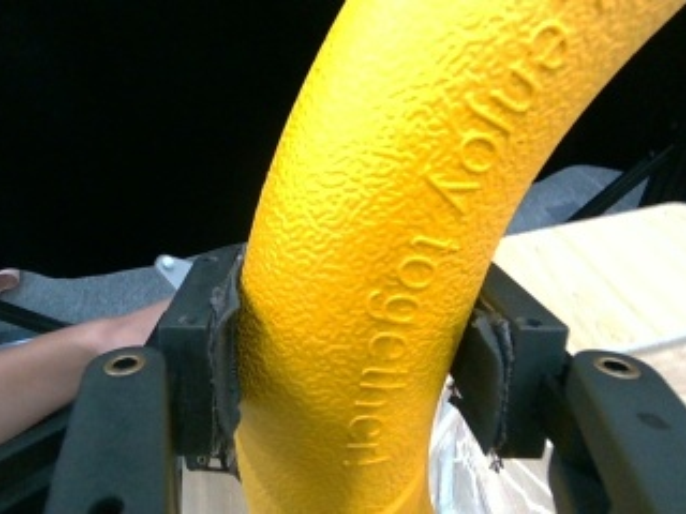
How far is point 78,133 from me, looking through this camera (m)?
0.934 meters
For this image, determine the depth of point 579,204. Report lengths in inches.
62.4 inches
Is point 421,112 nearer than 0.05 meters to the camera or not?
No
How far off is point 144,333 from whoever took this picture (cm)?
31.6 centimeters
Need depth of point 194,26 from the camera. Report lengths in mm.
849 millimeters
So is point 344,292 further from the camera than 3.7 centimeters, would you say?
Yes
